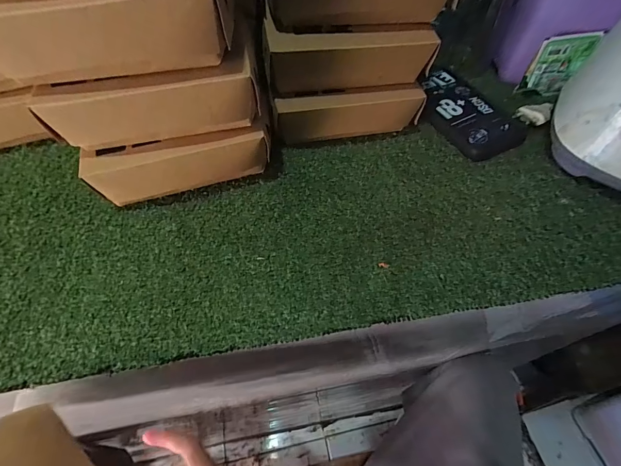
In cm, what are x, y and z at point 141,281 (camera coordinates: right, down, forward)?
(-13.0, 3.7, 26.9)

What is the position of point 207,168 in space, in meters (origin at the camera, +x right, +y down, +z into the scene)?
(-0.087, -0.054, 0.293)

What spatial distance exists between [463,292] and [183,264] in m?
0.22

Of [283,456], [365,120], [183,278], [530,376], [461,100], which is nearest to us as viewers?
[183,278]

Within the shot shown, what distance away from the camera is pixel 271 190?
324 millimetres

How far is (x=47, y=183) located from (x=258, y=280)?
0.22m

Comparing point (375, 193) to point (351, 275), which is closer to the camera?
point (351, 275)

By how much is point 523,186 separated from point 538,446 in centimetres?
118.7

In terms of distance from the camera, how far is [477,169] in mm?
350

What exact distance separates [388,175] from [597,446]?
1.31 m

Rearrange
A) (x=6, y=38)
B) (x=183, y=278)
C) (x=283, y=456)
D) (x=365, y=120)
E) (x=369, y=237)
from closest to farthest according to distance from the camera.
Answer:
1. (x=6, y=38)
2. (x=183, y=278)
3. (x=369, y=237)
4. (x=365, y=120)
5. (x=283, y=456)

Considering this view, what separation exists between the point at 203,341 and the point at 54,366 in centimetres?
9.7

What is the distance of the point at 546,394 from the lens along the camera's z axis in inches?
48.16

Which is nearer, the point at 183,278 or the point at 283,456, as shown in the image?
the point at 183,278

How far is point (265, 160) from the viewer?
316 millimetres

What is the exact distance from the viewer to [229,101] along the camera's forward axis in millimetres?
246

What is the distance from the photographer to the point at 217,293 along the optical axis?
0.27 metres

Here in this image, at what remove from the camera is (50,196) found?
0.31m

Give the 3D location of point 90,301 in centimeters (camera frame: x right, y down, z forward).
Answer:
(-16.3, 5.1, 25.9)

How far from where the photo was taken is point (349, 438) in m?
1.09

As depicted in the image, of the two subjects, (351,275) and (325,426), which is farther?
(325,426)

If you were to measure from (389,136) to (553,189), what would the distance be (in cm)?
16.7

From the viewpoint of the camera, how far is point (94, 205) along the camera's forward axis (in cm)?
30.7
